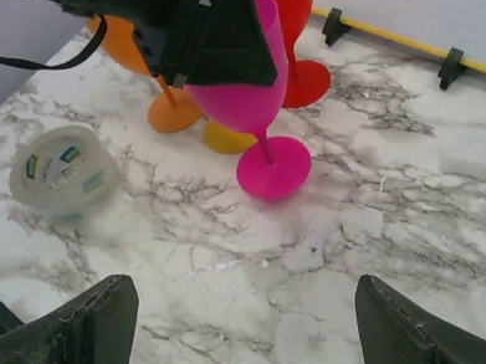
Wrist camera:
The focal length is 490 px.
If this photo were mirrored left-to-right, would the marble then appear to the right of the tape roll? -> no
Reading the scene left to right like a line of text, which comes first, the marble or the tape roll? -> the tape roll
